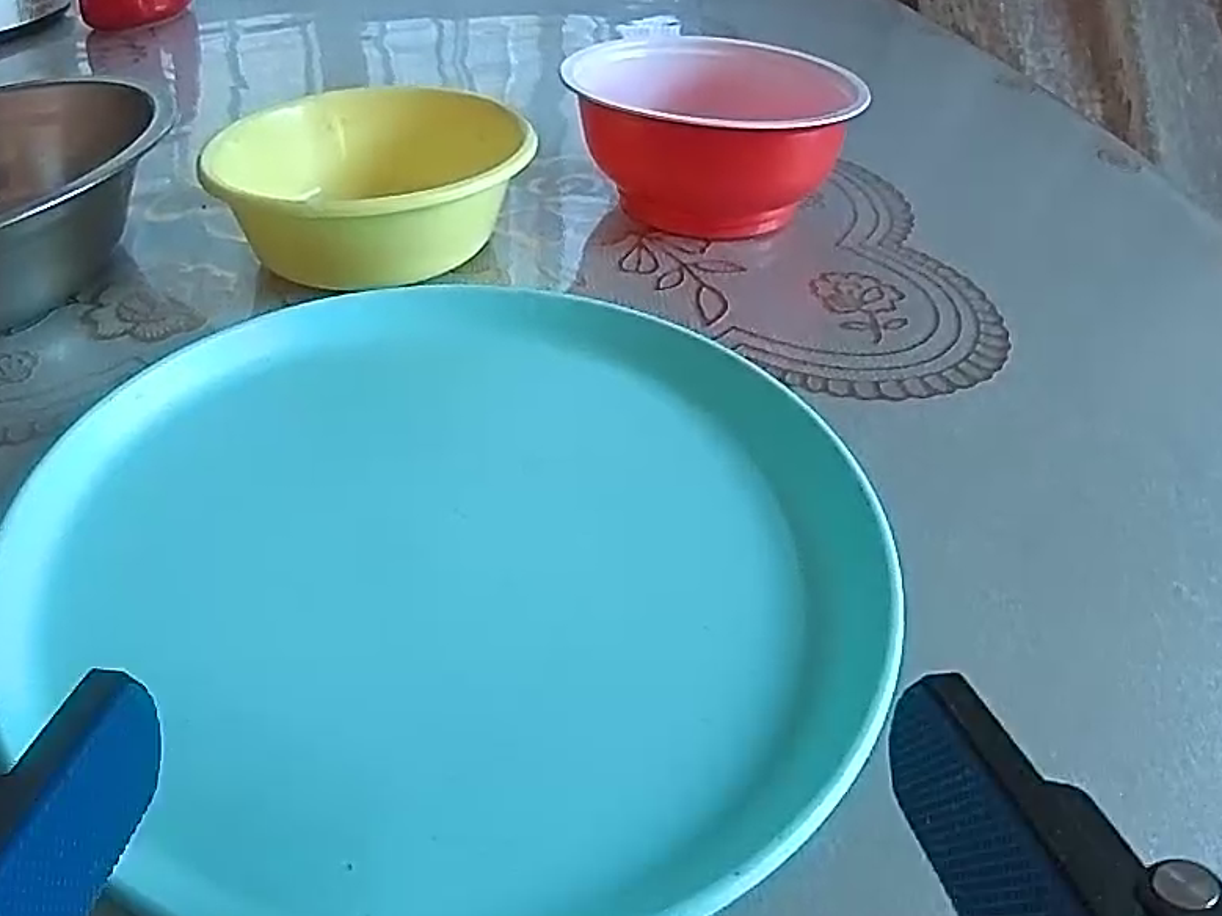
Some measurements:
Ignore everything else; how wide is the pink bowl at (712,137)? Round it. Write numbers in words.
Nine centimetres
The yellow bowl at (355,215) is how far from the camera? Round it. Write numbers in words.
Twenty-eight centimetres
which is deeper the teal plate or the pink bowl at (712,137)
The pink bowl
